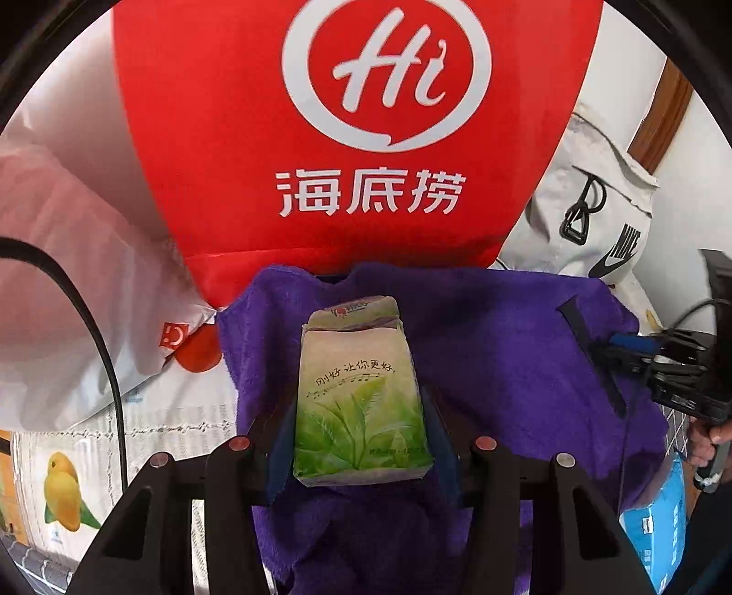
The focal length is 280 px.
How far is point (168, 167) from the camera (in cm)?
9.0
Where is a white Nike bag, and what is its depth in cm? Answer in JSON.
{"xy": [585, 219], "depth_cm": 17.4}
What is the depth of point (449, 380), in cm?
17.1
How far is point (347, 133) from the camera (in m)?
0.099
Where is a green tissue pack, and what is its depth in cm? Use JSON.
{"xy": [359, 424], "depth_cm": 9.6}
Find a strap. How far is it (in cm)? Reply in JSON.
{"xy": [570, 312], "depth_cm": 21.8}
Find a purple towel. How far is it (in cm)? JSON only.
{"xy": [489, 338], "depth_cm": 19.2}
